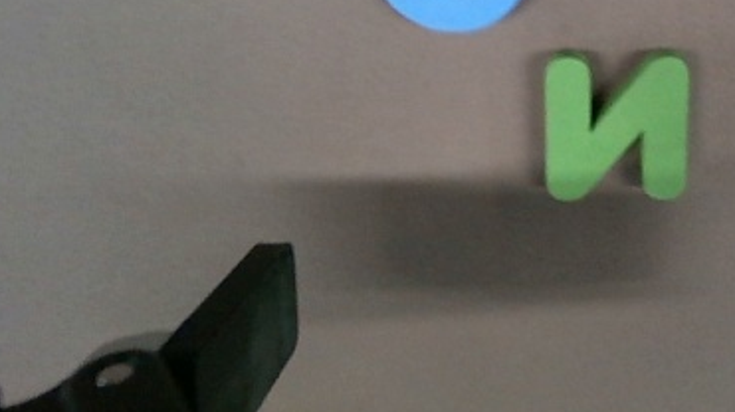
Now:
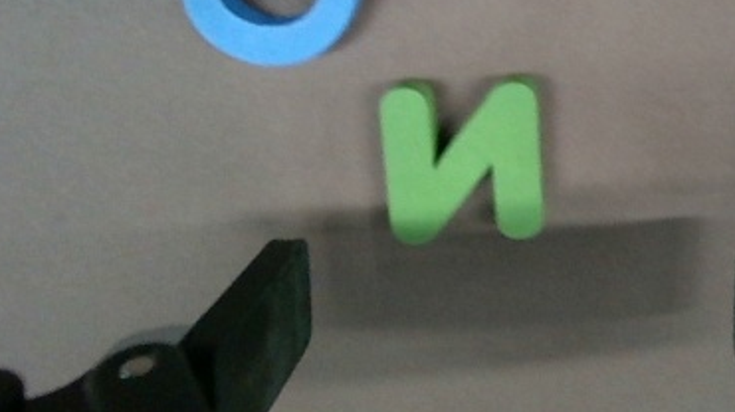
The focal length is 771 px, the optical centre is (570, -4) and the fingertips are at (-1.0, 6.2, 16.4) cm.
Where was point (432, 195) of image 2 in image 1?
[585, 157]
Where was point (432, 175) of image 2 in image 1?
[587, 139]
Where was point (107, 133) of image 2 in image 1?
[290, 89]
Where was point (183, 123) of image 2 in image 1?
[359, 82]
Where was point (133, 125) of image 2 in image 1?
[314, 82]
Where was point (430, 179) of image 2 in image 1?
[585, 142]
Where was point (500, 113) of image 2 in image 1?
[653, 84]
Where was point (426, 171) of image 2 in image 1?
[582, 135]
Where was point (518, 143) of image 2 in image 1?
[668, 113]
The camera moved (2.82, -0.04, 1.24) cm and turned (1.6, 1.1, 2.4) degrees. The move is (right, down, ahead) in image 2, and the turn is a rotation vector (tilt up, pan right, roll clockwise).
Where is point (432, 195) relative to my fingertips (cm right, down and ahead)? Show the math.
In image 1: (585, 157)
Lens distortion: small
With the camera's turn undone = (585, 157) rotated by (-1.6, -1.1, -2.4) degrees = (577, 179)
Disparity in x = 577 - 432 = 145 px
Pixels from centre = 577 - 570 = 7 px
Depth = (focal length * move right - pixels from centre * move ahead) / disparity = (771 * 2.82 - 7 * 1.24) / 145 = (2174.22 - 8.68) / 145 = 2165.54 / 145 = 14.9 cm
Right of the camera = (x - centre x) * depth / focal length = (432 - 570) * 14.9 / 771 = -2.7 cm
Down from the camera = (y - centre y) * depth / focal length = (195 - (-4)) * 14.9 / 771 = 3.8 cm
From the fingertips = (right, down, depth) - fingertips = (-2.7, 3.8, 14.9) - (-1.0, 6.2, 16.4) = (-1.7, -2.4, -1.5) cm
Is that point where the fingertips would close? no
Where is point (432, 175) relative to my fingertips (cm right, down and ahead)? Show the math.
In image 1: (587, 139)
Lens distortion: small
With the camera's turn undone = (587, 139) rotated by (-1.6, -1.1, -2.4) degrees = (579, 161)
Disparity in x = 579 - 432 = 147 px
Pixels from centre = 579 - 570 = 9 px
Depth = (focal length * move right - pixels from centre * move ahead) / disparity = (771 * 2.82 - 9 * 1.24) / 147 = (2174.22 - 11.16) / 147 = 2163.06 / 147 = 14.7 cm
Right of the camera = (x - centre x) * depth / focal length = (432 - 570) * 14.7 / 771 = -2.6 cm
Down from the camera = (y - centre y) * depth / focal length = (175 - (-4)) * 14.7 / 771 = 3.4 cm
From the fingertips = (right, down, depth) - fingertips = (-2.6, 3.4, 14.7) - (-1.0, 6.2, 16.4) = (-1.6, -2.8, -1.7) cm
Is that point where the fingertips would close? no
